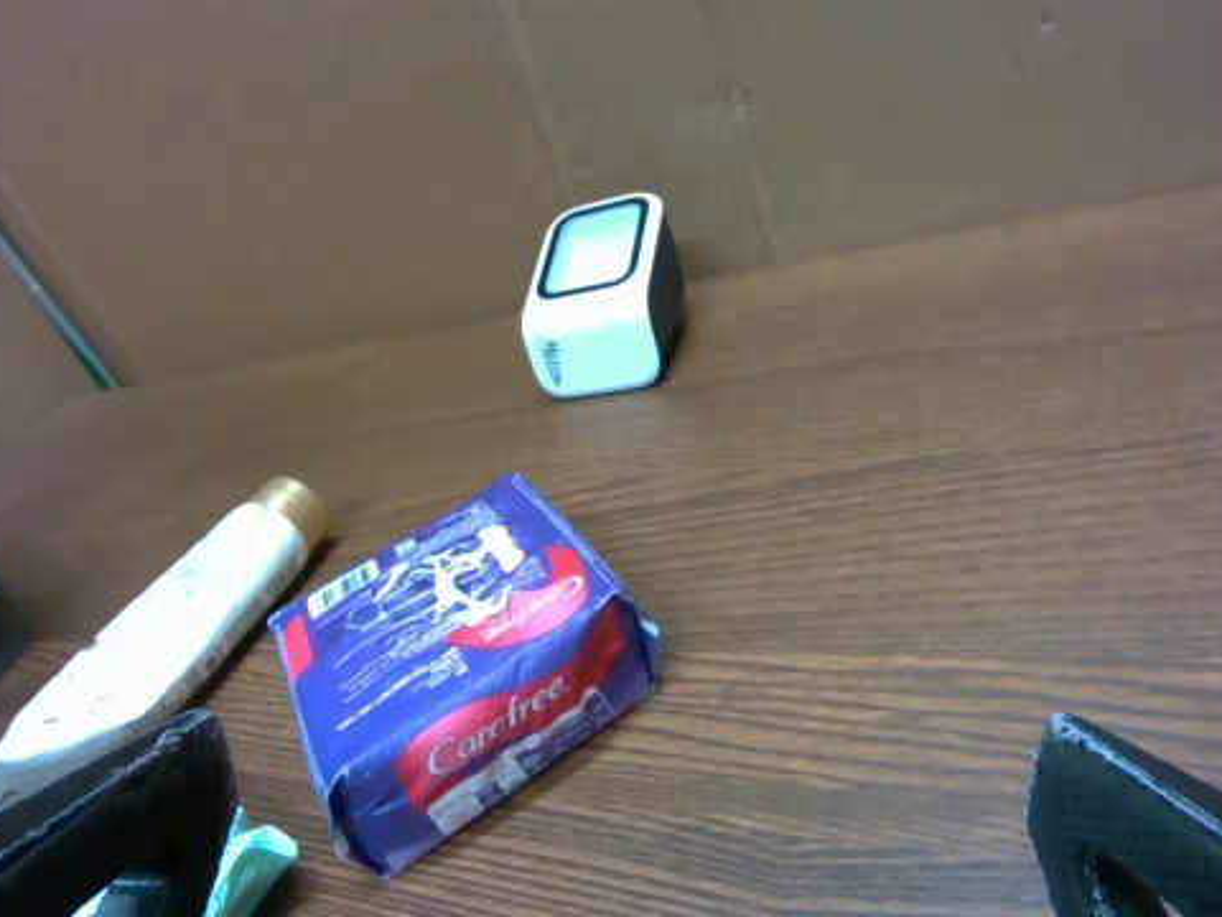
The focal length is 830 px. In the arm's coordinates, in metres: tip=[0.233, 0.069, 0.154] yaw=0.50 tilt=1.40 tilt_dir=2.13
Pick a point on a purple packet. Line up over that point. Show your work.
Purple packet: pixel (472, 650)
Where the gripper would land: below the picture
Gap right in the picture ≈ -0.098 m
Gap up in the picture ≈ 0.145 m
Picture right, in the arm's axes = (cos(yaw), sin(yaw)) = (cos(0.50), sin(0.50)) = (0.878, 0.479)
Picture up, in the arm's axes = (-sin(yaw), cos(yaw)) = (-0.479, 0.878)
Move = gap right × picture right + gap up × picture up = -0.098 × (0.878, 0.479) + 0.145 × (-0.479, 0.878) = (-0.155, 0.080) m
Target = tip + move = (0.233, 0.069) + (-0.155, 0.080) = (0.078, 0.149) m
Length of the move = √((-0.155)² + 0.080²) = 0.174 m
Lined up already (within 0.02 m)? 0.174 ≥ 0.02, so no
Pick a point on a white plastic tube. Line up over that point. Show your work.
White plastic tube: pixel (133, 676)
Where the gripper would land: below the picture
Gap right in the picture ≈ -0.288 m
Gap up in the picture ≈ 0.196 m
Picture right, in the arm's axes = (cos(yaw), sin(yaw)) = (cos(0.50), sin(0.50)) = (0.878, 0.479)
Picture up, in the arm's axes = (-sin(yaw), cos(yaw)) = (-0.479, 0.878)
Move = gap right × picture right + gap up × picture up = -0.288 × (0.878, 0.479) + 0.196 × (-0.479, 0.878) = (-0.347, 0.034) m
Target = tip + move = (0.233, 0.069) + (-0.347, 0.034) = (-0.114, 0.103) m
Length of the move = √((-0.347)² + 0.034²) = 0.349 m
Lined up already (within 0.02 m)? 0.349 ≥ 0.02, so no
